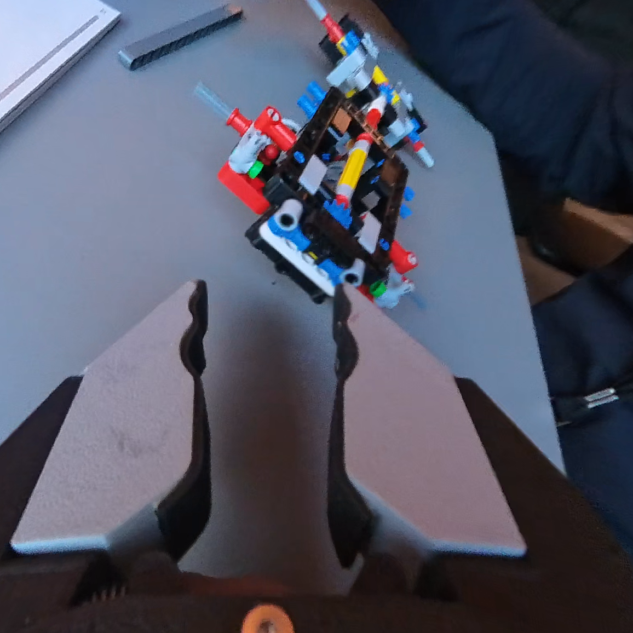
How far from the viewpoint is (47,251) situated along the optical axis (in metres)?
0.155

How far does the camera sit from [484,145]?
41.9cm

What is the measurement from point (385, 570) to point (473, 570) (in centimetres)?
1.2

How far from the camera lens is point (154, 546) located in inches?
2.57

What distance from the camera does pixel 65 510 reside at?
0.062 metres

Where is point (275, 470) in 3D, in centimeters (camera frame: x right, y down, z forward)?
(-1.7, 5.9, 16.5)

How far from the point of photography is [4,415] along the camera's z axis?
0.124 m

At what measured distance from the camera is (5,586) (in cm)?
5.3

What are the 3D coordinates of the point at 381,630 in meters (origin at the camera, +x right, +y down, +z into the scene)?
(0.007, 0.036, 0.050)

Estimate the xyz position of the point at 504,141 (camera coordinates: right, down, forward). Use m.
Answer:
(0.173, -0.164, 0.443)

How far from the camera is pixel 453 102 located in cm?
42.8

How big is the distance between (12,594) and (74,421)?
31 millimetres

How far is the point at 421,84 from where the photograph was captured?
40.9 cm

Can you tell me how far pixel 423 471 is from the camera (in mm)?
75
